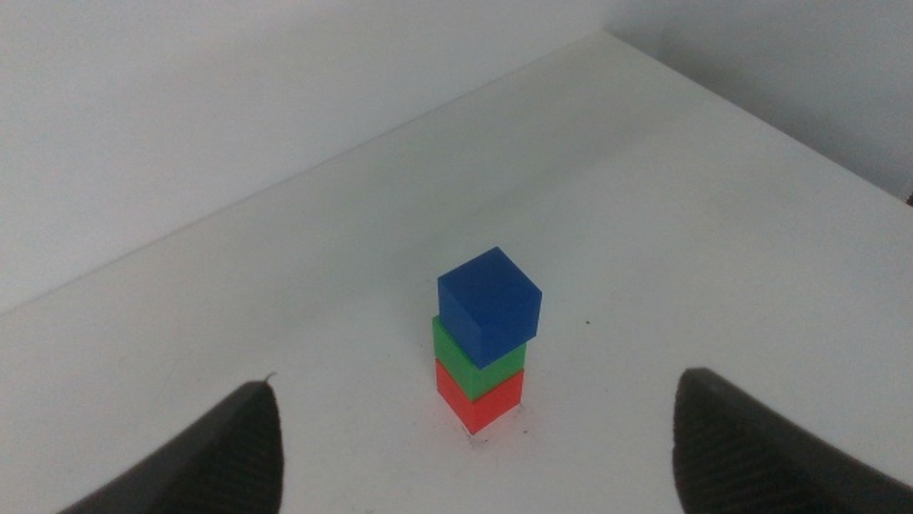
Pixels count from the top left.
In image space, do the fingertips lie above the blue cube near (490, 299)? No.
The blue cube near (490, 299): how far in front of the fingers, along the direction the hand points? 27.9 centimetres from the fingertips.
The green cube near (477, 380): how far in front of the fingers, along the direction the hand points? 29.8 centimetres from the fingertips.
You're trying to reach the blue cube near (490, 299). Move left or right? I'm going with right.
